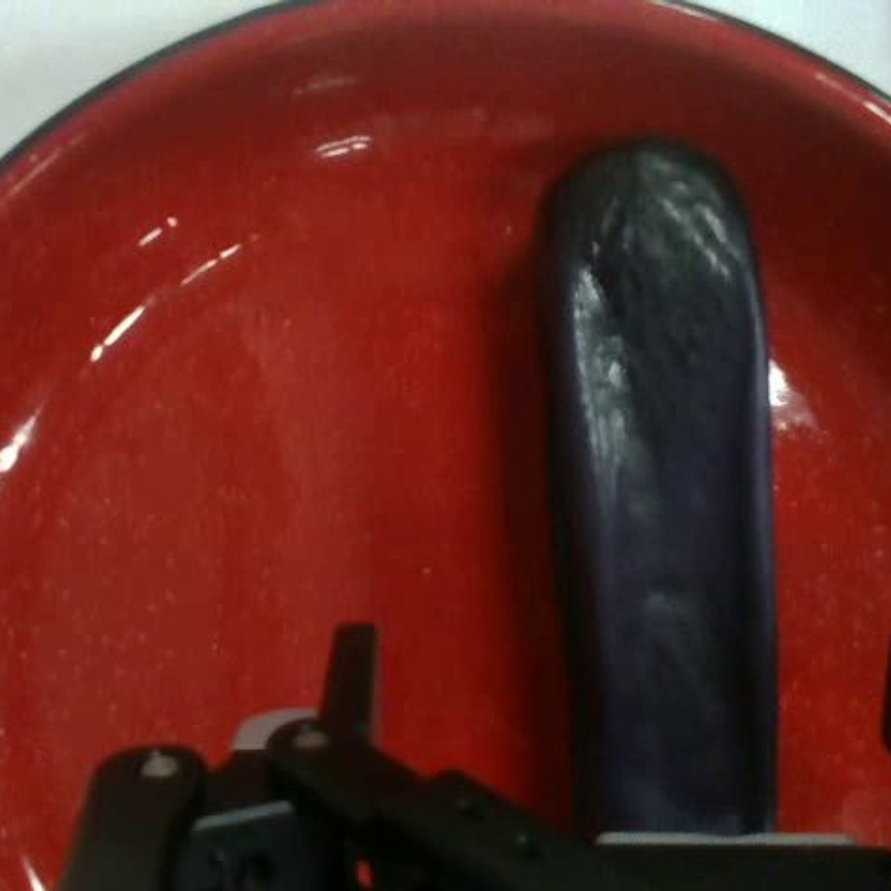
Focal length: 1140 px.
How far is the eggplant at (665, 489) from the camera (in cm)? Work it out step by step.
Actual span ≈ 3.7 cm
Opposite edges: (554, 495), (769, 484)
Span in the image = √((769 - 554)² + (495 - 484)²) = 215 px
Depth = focal length · actual span / span in the image = 1140 · 3.7 / 215 = 19.6 cm
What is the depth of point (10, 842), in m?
0.221
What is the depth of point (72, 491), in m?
0.230
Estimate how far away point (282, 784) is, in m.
0.125
